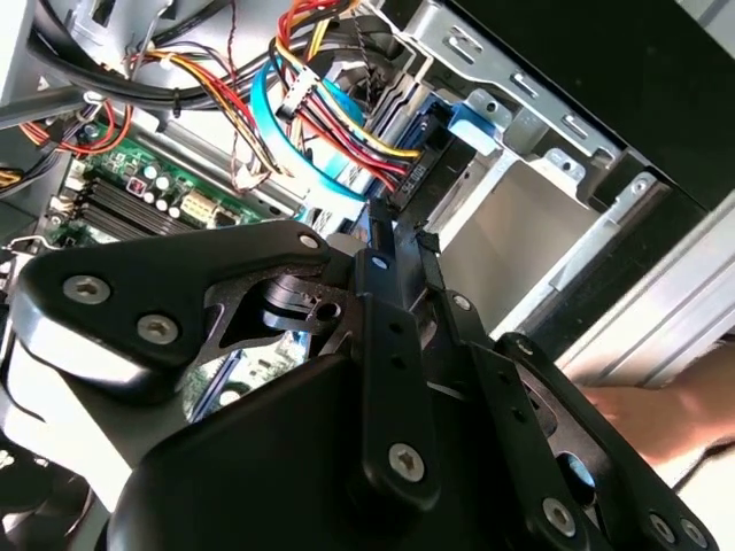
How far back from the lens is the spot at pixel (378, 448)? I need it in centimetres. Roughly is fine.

~6 centimeters

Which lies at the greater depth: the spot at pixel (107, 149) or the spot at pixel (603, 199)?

The spot at pixel (107, 149)

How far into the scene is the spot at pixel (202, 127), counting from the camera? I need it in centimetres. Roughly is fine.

~30 centimeters

